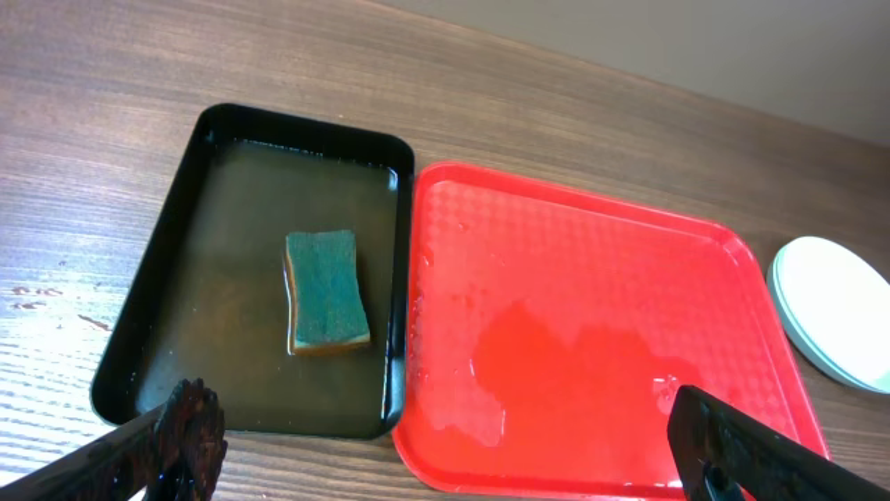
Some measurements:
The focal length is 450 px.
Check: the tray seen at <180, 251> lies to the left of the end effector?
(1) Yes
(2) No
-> 1
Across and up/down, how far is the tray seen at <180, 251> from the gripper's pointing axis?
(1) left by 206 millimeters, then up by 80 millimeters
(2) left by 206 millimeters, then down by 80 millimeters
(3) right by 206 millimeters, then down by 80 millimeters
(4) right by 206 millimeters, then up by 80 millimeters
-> 2
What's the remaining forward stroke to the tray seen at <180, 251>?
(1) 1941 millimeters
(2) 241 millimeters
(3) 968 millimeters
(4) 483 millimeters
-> 2
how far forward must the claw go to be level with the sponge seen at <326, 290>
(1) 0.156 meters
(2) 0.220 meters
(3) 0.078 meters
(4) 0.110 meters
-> 2
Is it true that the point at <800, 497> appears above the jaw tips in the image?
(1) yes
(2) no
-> 2
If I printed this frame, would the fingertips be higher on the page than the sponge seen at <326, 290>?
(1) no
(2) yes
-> 1
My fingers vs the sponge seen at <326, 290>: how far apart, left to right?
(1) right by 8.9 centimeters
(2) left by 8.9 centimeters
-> 2
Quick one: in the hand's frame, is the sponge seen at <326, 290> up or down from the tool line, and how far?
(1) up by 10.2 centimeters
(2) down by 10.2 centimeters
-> 2
